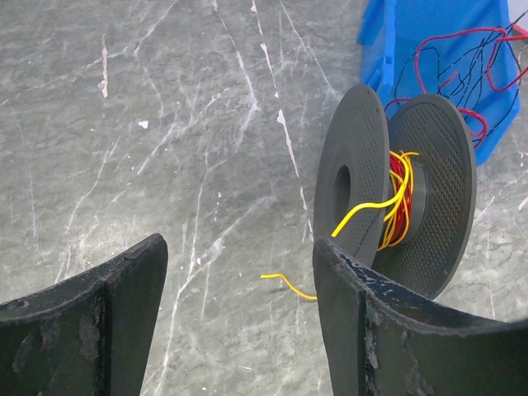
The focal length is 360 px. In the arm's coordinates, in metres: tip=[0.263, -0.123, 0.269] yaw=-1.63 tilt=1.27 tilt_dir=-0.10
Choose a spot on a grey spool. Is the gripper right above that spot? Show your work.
Grey spool: at (353, 183)
Going straight down, the gripper lands at: (220, 304)
Gap right in the image ≈ 0.096 m
Gap up in the image ≈ 0.080 m
Image right, in the arm's axes = (cos(yaw), sin(yaw)) = (cos(-1.63), sin(-1.63)) = (-0.059, -0.998)
Image up, in the arm's axes = (-sin(yaw), cos(yaw)) = (0.998, -0.059)
Move = gap right * image right + gap up * image up = 0.096 * (-0.059, -0.998) + 0.080 * (0.998, -0.059) = (0.074, -0.101) m
New position = tip + move = (0.263, -0.123) + (0.074, -0.101) = (0.337, -0.224) m
Length of the move = sqrt(0.074^2 + (-0.101)^2) = 0.125 m
Lined up (within 0.02 m)? 0.125 >= 0.02, so no
